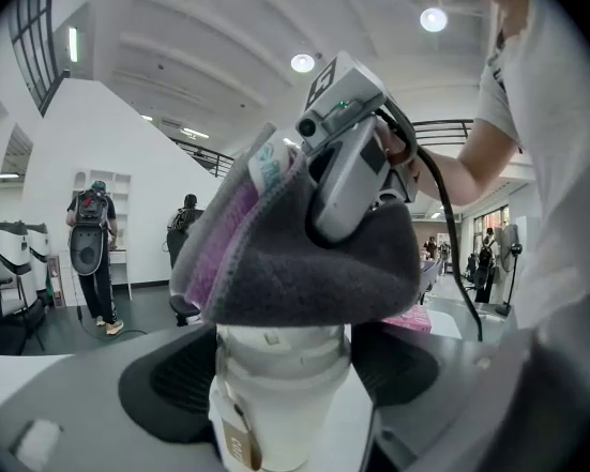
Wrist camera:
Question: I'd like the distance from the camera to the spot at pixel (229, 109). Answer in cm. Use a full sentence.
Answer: Relative to the camera, the spot at pixel (229, 109) sits at a depth of 511.4 cm.

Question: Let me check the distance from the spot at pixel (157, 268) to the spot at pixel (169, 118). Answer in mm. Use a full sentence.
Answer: The segment joining the spot at pixel (157, 268) and the spot at pixel (169, 118) has a length of 6408 mm.

